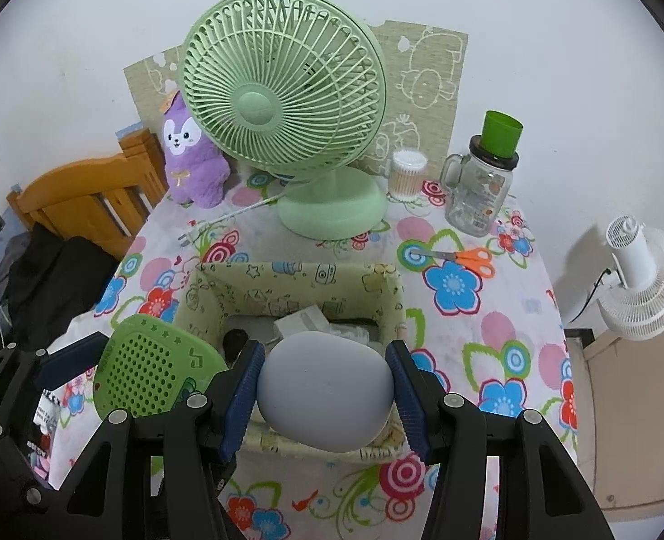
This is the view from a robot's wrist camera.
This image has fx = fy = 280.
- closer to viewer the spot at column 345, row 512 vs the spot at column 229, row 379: spot at column 229, row 379
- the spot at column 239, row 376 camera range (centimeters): 9
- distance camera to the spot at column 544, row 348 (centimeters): 28
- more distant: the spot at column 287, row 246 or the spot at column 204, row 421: spot at column 287, row 246
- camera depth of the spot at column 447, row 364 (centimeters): 28
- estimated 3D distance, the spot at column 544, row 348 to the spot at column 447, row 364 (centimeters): 15
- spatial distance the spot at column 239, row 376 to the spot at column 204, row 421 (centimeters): 2
